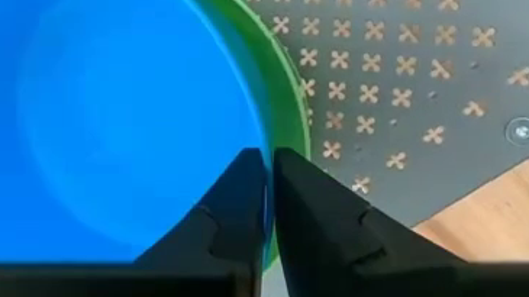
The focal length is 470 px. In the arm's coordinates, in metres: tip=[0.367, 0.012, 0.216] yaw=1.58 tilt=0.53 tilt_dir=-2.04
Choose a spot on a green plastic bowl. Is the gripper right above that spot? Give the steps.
Green plastic bowl: at (286, 109)
Where the gripper would land: (346, 124)
Offset right in the picture ≈ -0.007 m
Offset up in the picture ≈ 0.011 m
Picture right, in the arm's axes = (cos(yaw), sin(yaw)) = (cos(1.58), sin(1.58)) = (-0.009, 1.000)
Picture up, in the arm's axes = (-sin(yaw), cos(yaw)) = (-1.000, -0.009)
Move = offset right · picture right + offset up · picture up = -0.007 · (-0.009, 1.000) + 0.011 · (-1.000, -0.009) = (-0.011, -0.007) m
New position = tip + move = (0.367, 0.012) + (-0.011, -0.007) = (0.356, 0.005) m
Length of the move = √((-0.011)² + (-0.007)²) = 0.013 m
Lined up (within 0.02 m)? 0.013 < 0.02, so yes
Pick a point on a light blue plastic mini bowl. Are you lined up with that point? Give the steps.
Light blue plastic mini bowl: at (58, 94)
Where the gripper would land: (346, 124)
Offset right in the picture ≈ -0.088 m
Offset up in the picture ≈ 0.012 m
Picture right, in the arm's axes = (cos(yaw), sin(yaw)) = (cos(1.58), sin(1.58)) = (-0.009, 1.000)
Picture up, in the arm's axes = (-sin(yaw), cos(yaw)) = (-1.000, -0.009)
Move = offset right · picture right + offset up · picture up = -0.088 · (-0.009, 1.000) + 0.012 · (-1.000, -0.009) = (-0.011, -0.088) m
New position = tip + move = (0.367, 0.012) + (-0.011, -0.088) = (0.356, -0.076) m
Length of the move = √((-0.011)² + (-0.088)²) = 0.089 m
Lined up (within 0.02 m)? 0.089 ≥ 0.02, so no
